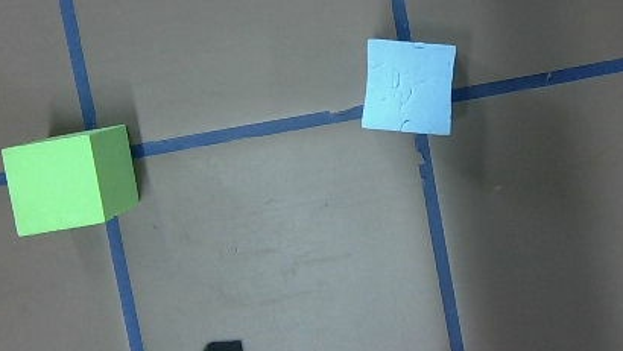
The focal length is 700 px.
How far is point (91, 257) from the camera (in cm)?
53.4
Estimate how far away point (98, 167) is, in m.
0.475
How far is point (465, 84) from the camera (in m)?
0.523
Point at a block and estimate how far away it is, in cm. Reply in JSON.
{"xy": [70, 181], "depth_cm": 47.0}
